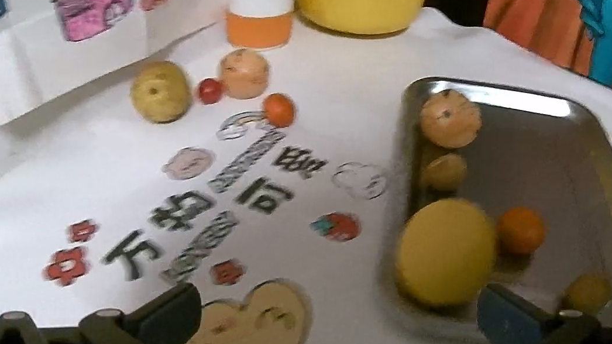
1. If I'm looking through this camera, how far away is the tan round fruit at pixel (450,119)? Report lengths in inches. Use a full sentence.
The distance from the camera to the tan round fruit at pixel (450,119) is 13.6 inches.
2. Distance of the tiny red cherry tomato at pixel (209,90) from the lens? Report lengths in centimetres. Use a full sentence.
The tiny red cherry tomato at pixel (209,90) is at a depth of 38.1 centimetres.
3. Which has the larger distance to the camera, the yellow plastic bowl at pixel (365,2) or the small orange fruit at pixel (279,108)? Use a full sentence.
Depth comparison of the yellow plastic bowl at pixel (365,2) and the small orange fruit at pixel (279,108): the farther is the yellow plastic bowl.
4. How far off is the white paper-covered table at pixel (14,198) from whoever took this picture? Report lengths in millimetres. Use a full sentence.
From the viewpoint of this photo, the white paper-covered table at pixel (14,198) is 266 millimetres away.
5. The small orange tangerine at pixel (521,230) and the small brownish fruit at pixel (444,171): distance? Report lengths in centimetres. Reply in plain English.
Straight-line distance, the small orange tangerine at pixel (521,230) to the small brownish fruit at pixel (444,171): 7.3 centimetres.
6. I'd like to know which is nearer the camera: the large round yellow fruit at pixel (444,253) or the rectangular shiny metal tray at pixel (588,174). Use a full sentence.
From the camera's viewpoint, the closer of the large round yellow fruit at pixel (444,253) and the rectangular shiny metal tray at pixel (588,174) is the large round yellow fruit.
